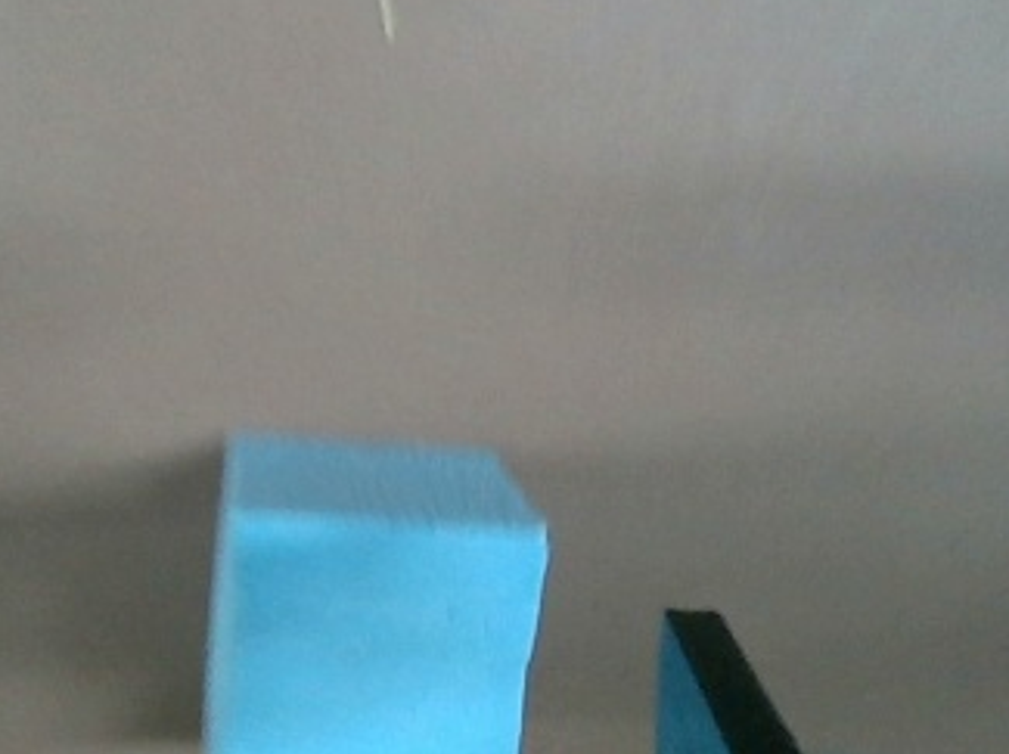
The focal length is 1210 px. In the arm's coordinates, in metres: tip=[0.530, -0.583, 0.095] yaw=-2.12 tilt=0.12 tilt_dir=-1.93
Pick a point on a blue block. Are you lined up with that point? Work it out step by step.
Blue block: pixel (377, 650)
Going straight down, the gripper lands at: (296, 597)
Error right in the image ≈ 0.013 m
Error up in the image ≈ -0.010 m
Image right, in the arm's axes = (cos(yaw), sin(yaw)) = (cos(-2.12), sin(-2.12)) = (-0.522, -0.853)
Image up, in the arm's axes = (-sin(yaw), cos(yaw)) = (0.853, -0.522)
Move = error right × image right + error up × image up = 0.013 × (-0.522, -0.853) + (-0.010) × (0.853, -0.522) = (-0.015, -0.006) m
Target = tip + move = (0.530, -0.583) + (-0.015, -0.006) = (0.515, -0.589) m
Distance to move = √((-0.015)² + (-0.006)²) = 0.016 m
Lined up (within 0.02 m)? 0.016 < 0.02, so yes
